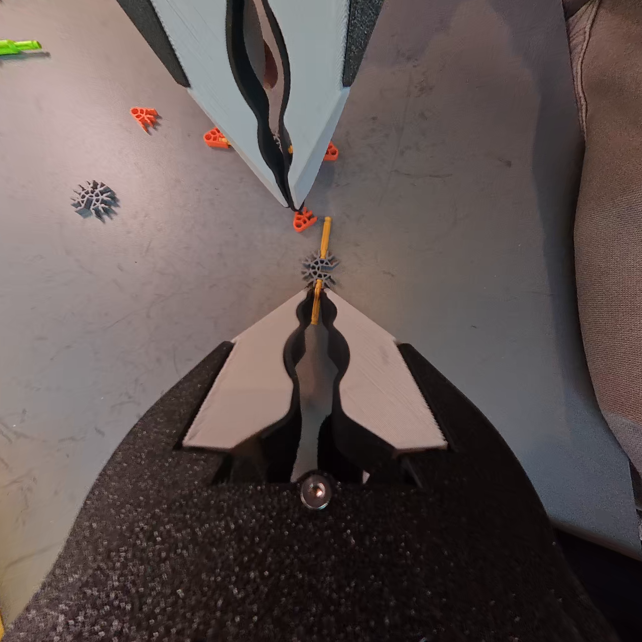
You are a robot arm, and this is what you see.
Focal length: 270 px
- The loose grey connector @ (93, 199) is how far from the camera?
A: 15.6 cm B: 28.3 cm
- A
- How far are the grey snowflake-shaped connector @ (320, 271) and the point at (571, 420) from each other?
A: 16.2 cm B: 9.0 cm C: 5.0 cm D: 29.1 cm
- A
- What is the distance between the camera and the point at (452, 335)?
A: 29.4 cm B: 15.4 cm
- B
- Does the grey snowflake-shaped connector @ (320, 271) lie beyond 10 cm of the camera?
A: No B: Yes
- B
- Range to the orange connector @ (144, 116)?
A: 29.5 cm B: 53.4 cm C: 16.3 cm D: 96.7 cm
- C
